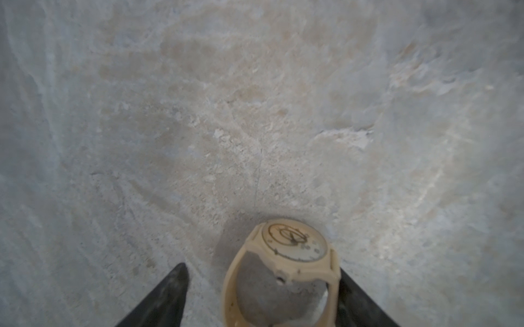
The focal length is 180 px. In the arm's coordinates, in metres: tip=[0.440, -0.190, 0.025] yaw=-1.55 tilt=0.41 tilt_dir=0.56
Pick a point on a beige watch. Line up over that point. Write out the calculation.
Beige watch: at (294, 247)
Where the gripper would land: (262, 259)
Error right in the image ≈ 0.018 m
Error up in the image ≈ 0.019 m
Image right, in the arm's axes = (cos(yaw), sin(yaw)) = (cos(-1.55), sin(-1.55)) = (0.021, -1.000)
Image up, in the arm's axes = (-sin(yaw), cos(yaw)) = (1.000, 0.021)
Move = error right * image right + error up * image up = 0.018 * (0.021, -1.000) + 0.019 * (1.000, 0.021) = (0.019, -0.018) m
Goal = tip + move = (0.440, -0.190) + (0.019, -0.018) = (0.459, -0.208) m
Distance to move = sqrt(0.019^2 + (-0.018)^2) = 0.026 m
Already lined up (within 0.02 m)? 0.026 >= 0.02, so no
